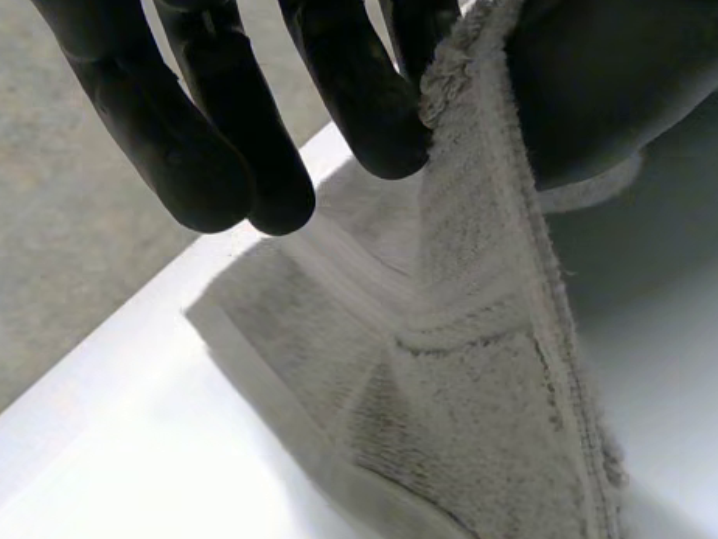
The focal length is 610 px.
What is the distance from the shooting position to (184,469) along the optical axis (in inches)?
14.42

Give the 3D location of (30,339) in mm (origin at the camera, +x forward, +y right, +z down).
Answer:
(572, -301, 63)

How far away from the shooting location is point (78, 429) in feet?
1.54

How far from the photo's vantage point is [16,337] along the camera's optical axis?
566 mm

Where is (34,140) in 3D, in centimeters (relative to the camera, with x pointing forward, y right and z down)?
(52.9, -28.0, -11.2)

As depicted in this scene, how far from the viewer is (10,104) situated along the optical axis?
513 mm

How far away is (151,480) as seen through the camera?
1.231ft

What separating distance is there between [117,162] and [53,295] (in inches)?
5.36

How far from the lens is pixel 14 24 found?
1.638 ft

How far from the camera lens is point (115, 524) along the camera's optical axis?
1.198ft

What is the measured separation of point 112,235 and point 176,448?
0.27 m

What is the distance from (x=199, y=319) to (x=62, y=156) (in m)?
0.21

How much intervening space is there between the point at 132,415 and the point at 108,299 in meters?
0.18

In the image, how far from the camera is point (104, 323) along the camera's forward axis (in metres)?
0.59

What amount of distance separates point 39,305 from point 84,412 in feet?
0.46

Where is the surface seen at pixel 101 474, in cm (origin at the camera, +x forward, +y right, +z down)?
(41.0, -16.7, 13.3)

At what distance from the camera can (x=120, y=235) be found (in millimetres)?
582
